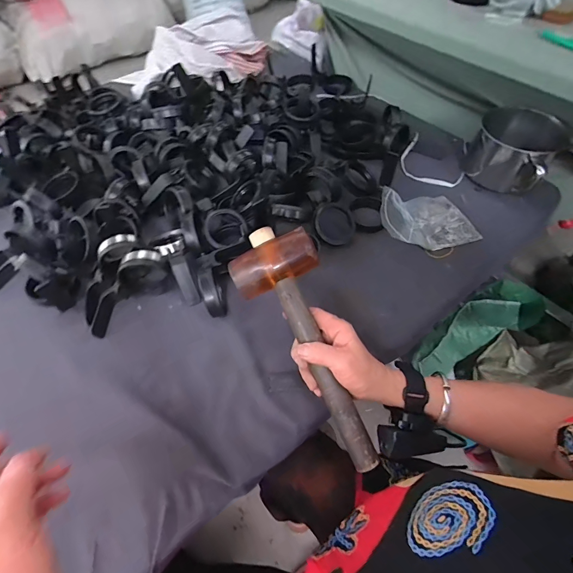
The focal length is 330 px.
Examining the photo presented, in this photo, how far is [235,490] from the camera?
1.163 feet

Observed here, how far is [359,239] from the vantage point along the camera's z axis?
1.755ft

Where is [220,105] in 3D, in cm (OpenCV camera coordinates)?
(-12.8, -35.1, 64.7)

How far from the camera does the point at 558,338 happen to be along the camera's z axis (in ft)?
3.054

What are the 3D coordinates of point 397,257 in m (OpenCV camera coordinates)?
(0.166, -0.044, 0.502)

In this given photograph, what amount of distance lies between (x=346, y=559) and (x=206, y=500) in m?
0.152

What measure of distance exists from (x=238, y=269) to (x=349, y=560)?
315 mm

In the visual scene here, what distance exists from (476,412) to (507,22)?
639 millimetres

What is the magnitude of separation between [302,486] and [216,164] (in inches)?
20.36

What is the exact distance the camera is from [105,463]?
1.234 ft

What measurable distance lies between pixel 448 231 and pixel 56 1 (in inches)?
89.93

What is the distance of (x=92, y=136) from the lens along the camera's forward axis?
2.182 feet

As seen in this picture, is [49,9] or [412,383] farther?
[49,9]

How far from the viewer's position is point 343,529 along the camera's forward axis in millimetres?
365

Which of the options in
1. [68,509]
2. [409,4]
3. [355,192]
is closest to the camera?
[68,509]

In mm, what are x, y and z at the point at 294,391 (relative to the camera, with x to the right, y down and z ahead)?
(10, 128, 409)

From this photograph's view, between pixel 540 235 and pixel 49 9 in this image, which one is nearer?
pixel 540 235

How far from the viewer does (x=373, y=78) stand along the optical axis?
82.4 centimetres

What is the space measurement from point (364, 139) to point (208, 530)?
881mm

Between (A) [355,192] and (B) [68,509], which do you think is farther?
(A) [355,192]

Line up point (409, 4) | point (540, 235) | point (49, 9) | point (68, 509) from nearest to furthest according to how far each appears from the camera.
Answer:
1. point (68, 509)
2. point (540, 235)
3. point (409, 4)
4. point (49, 9)

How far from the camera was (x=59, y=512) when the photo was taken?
34.4 centimetres

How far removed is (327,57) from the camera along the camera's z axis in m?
0.882
